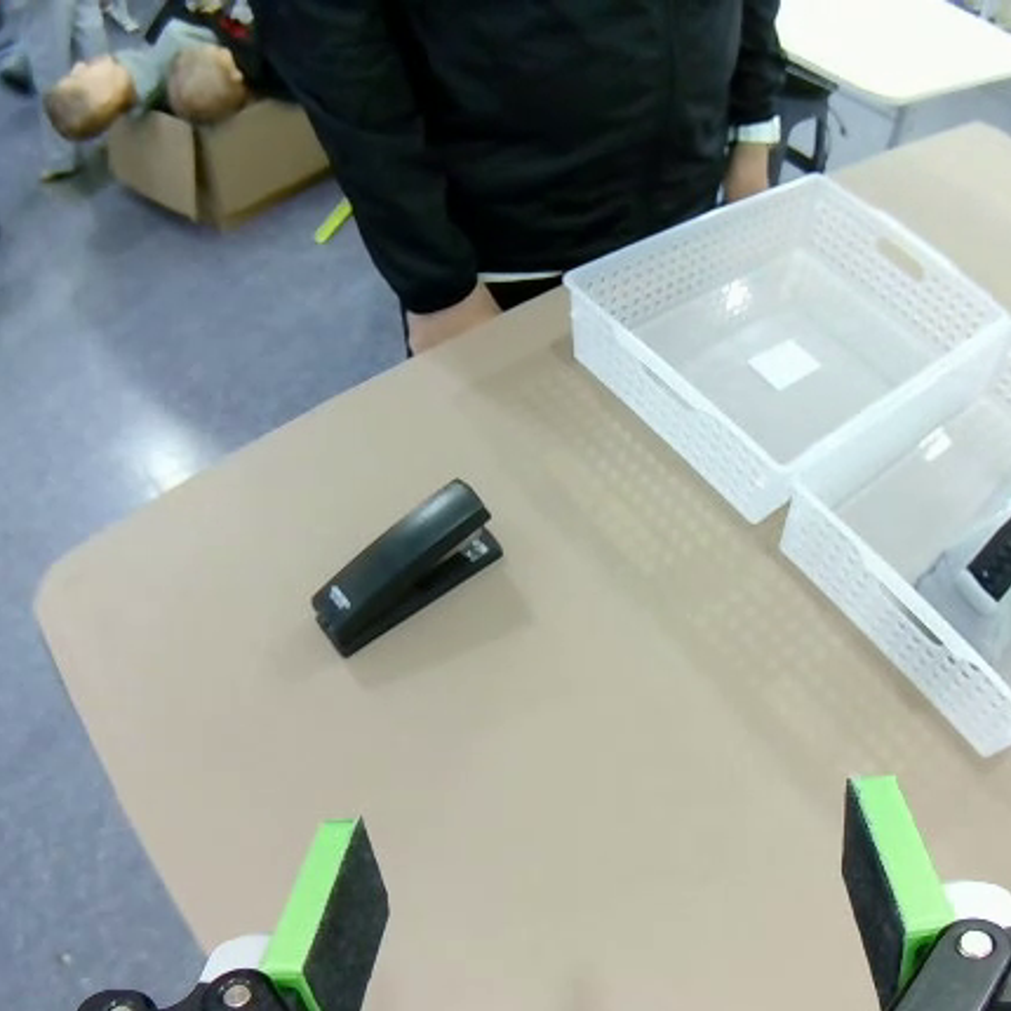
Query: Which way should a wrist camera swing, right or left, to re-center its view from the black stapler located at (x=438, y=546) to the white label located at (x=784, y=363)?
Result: right
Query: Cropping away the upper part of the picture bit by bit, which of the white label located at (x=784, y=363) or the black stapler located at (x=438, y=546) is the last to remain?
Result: the black stapler
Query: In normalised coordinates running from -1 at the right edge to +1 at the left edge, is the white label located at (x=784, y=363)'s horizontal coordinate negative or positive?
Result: negative
